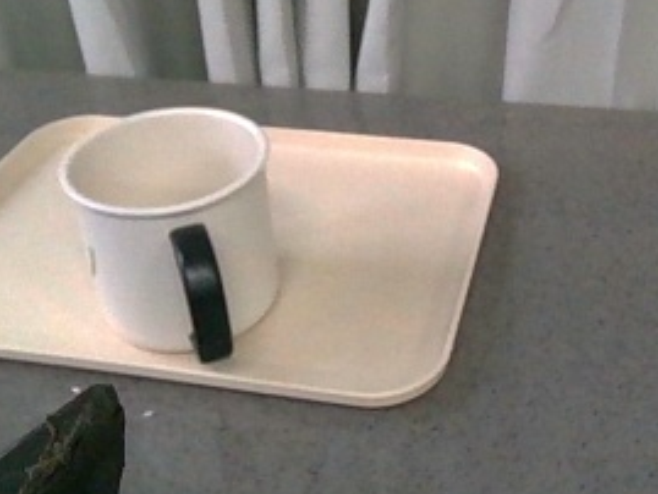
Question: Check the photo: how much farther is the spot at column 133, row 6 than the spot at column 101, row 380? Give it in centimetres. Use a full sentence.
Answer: The offset in depth of the spot at column 133, row 6 relative to the spot at column 101, row 380 is 26.0 cm.

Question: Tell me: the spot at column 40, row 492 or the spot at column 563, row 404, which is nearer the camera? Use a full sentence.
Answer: From the camera's viewpoint, the closer of the spot at column 40, row 492 and the spot at column 563, row 404 is the spot at column 40, row 492.

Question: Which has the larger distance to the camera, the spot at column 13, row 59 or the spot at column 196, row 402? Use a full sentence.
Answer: In terms of distance to the camera, between the spot at column 13, row 59 and the spot at column 196, row 402 the larger belongs to the spot at column 13, row 59.

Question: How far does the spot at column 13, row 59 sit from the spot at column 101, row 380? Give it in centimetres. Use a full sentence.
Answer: Between the spot at column 101, row 380 and the spot at column 13, row 59, the distance is 41.5 cm.

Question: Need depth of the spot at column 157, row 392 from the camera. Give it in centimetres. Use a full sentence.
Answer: The spot at column 157, row 392 lies at roughly 46.1 cm from the camera.

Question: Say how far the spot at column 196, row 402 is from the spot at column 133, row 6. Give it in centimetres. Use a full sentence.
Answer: The distance from the spot at column 196, row 402 to the spot at column 133, row 6 is 38.1 cm.

